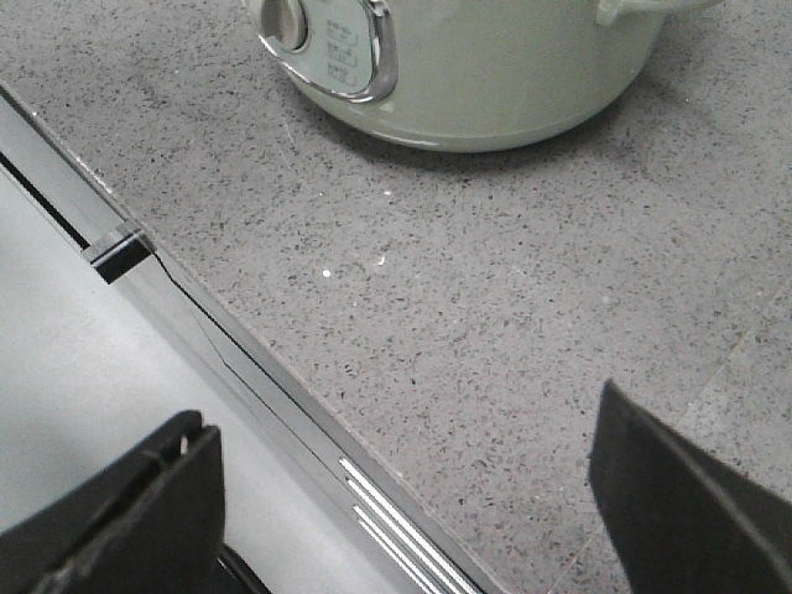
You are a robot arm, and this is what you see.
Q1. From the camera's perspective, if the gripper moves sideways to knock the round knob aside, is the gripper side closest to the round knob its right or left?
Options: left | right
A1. left

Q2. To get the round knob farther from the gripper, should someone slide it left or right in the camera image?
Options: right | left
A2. left

